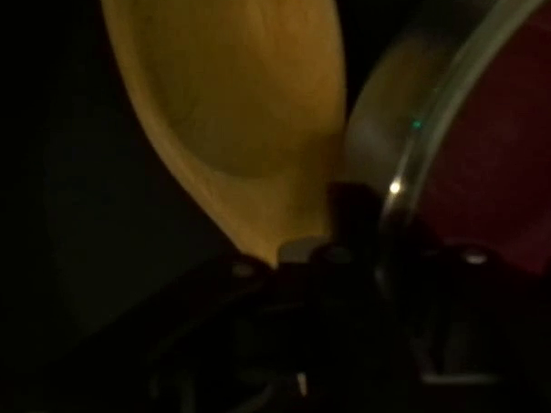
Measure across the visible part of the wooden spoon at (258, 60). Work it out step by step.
True span ≈ 7.2 cm
Edge pixels: (129, 97), (341, 37)
Span in the image = √((341 − 129)² + (97 − 37)²) = 220 px
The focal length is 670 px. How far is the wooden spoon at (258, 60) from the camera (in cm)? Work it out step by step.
Distance from the camera = focal length × true span ÷ span in the image = 670 × 7.2 ÷ 220 = 21.9 cm
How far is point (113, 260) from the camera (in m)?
0.236
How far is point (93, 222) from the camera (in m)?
0.230
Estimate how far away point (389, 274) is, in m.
0.138
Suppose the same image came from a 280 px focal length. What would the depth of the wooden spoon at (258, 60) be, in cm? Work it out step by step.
Distance from the camera = focal length × true span ÷ span in the image = 280 × 7.2 ÷ 220 = 9.2 cm
